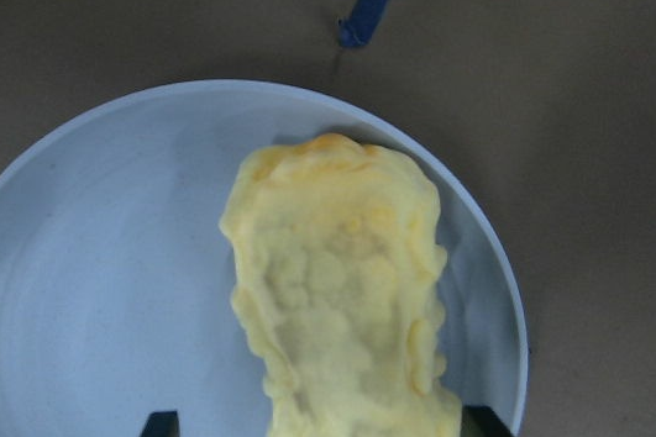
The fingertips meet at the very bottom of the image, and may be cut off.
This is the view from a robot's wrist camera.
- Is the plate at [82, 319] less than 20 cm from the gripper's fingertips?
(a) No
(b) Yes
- b
